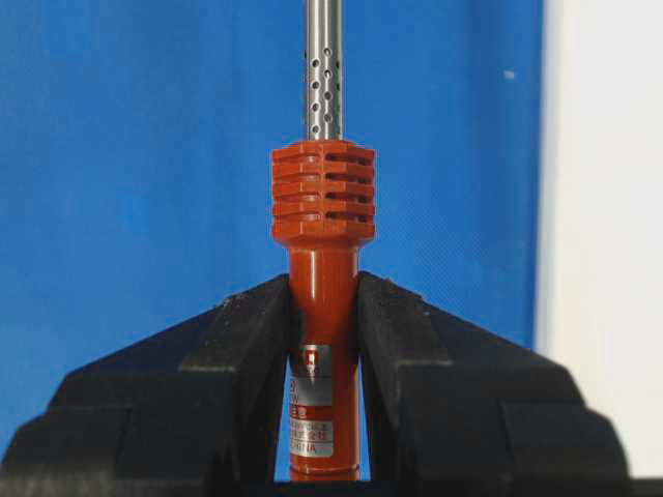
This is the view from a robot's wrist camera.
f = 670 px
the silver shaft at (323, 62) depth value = 15 cm
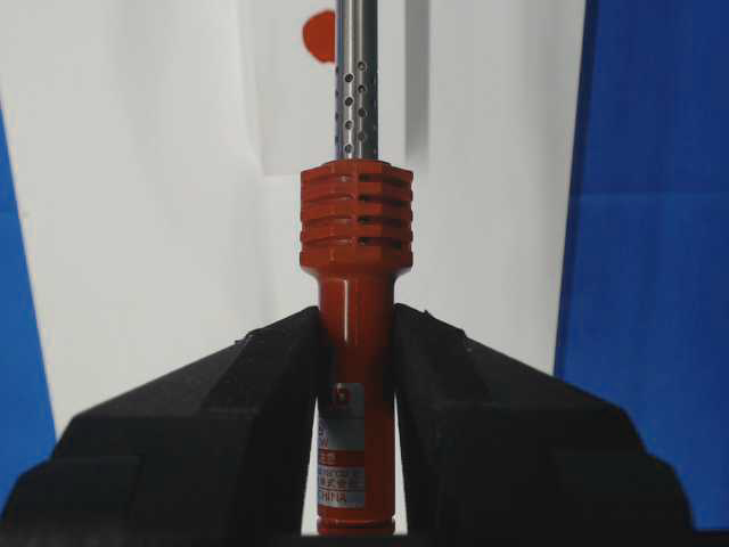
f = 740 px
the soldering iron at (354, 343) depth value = 15 cm
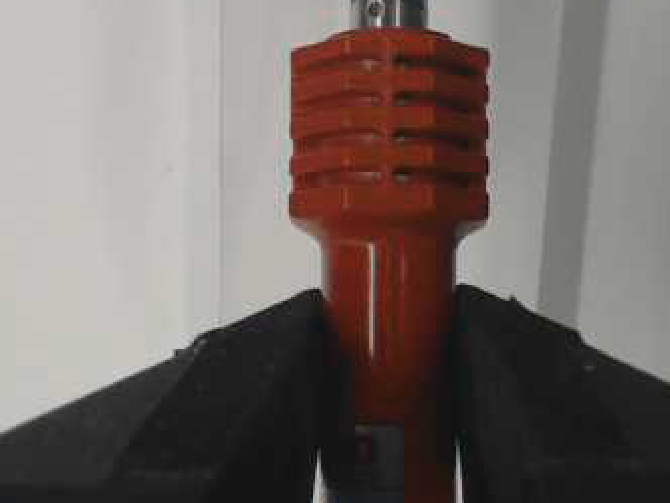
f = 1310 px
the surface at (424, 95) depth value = 15 cm
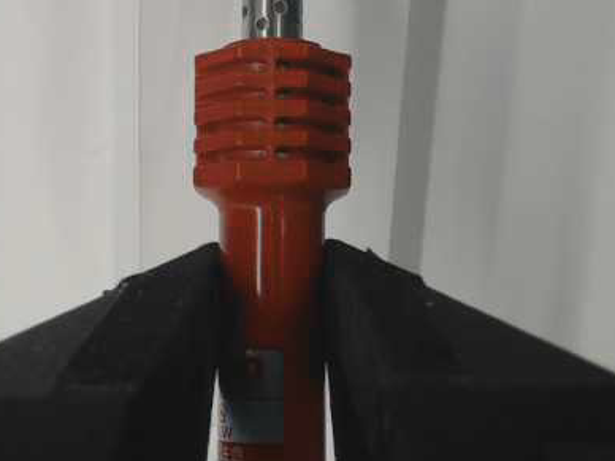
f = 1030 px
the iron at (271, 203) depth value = 15 cm
